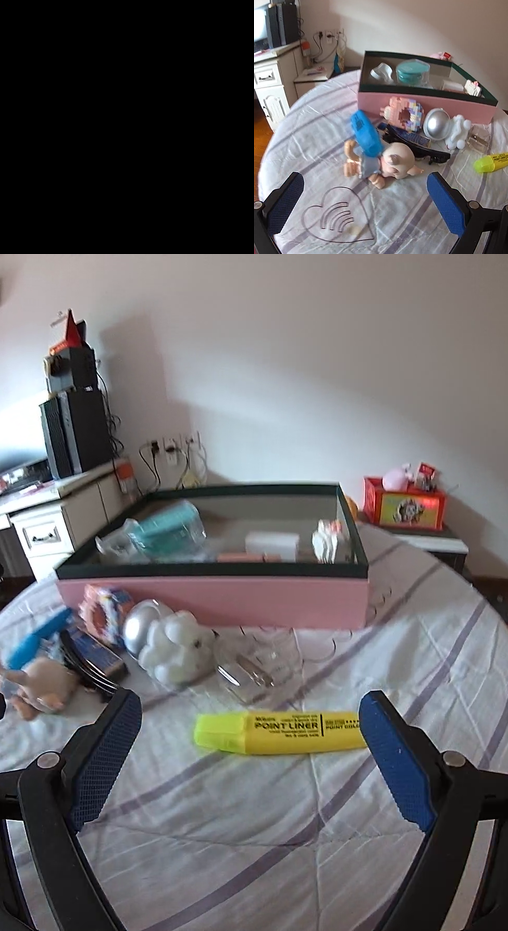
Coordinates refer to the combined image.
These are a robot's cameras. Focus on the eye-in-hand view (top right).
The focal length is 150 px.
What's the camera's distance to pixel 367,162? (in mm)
146 mm
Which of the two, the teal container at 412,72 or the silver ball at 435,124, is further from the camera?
The teal container
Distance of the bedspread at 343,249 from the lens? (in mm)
94 mm
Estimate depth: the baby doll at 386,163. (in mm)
144 mm
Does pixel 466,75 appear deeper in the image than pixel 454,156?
Yes
